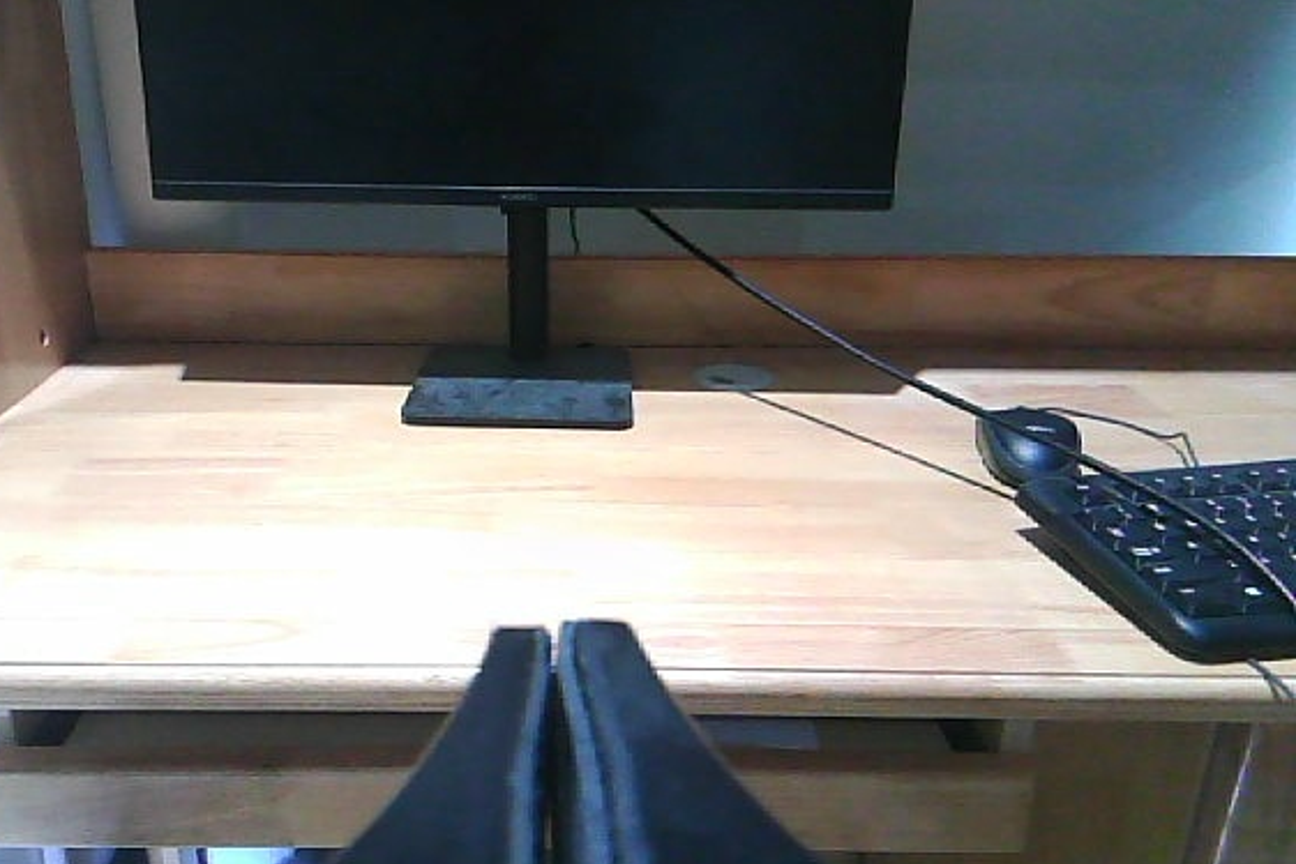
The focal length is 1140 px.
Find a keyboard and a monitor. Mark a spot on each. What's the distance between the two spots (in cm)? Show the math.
Keyboard: pixel (1181, 554), depth ≈ 61.7 cm
Monitor: pixel (522, 44), depth ≈ 82.9 cm
Difference in the image plane ≈ 49.7 cm
Depth difference = 82.9 - 61.7 = 21.2 cm
Straight-line distance = sqrt(difference in the image plane^2 + depth difference^2) = sqrt(49.7^2 + 21.2^2) = 54.0 cm
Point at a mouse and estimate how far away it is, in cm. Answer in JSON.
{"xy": [1031, 443], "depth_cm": 76.3}
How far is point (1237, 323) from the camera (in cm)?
105.2
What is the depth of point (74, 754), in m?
0.587
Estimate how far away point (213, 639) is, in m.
0.576
